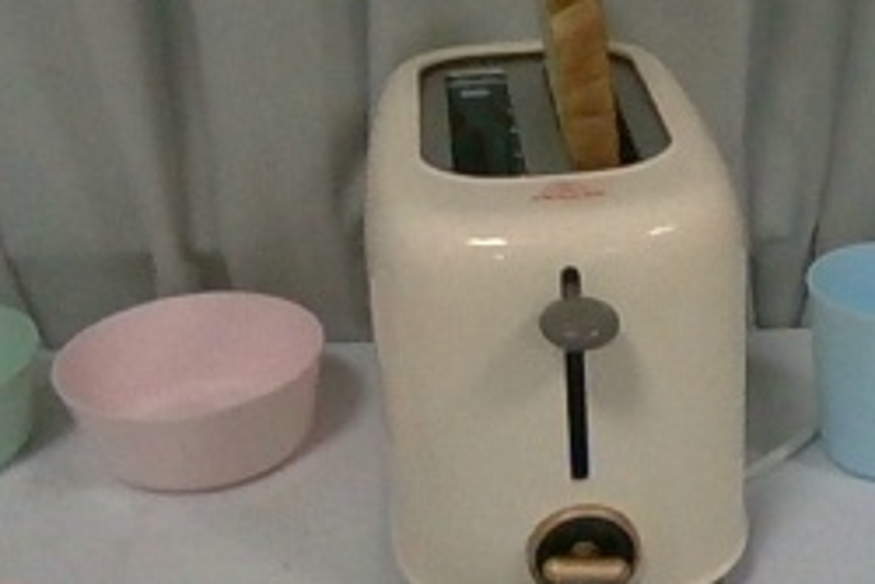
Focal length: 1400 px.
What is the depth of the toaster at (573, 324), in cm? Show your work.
True size ≈ 12.5 cm
Edges: (375, 330), (745, 320)
Size in pixels = √((745 − 375)² + (330 − 320)²) = 370 px
Distance from the camera = focal length × true size / size in pixels = 1400 × 12.5 / 370 = 47.3 cm
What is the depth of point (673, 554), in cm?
49.6
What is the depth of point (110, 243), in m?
0.66
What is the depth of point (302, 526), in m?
0.57
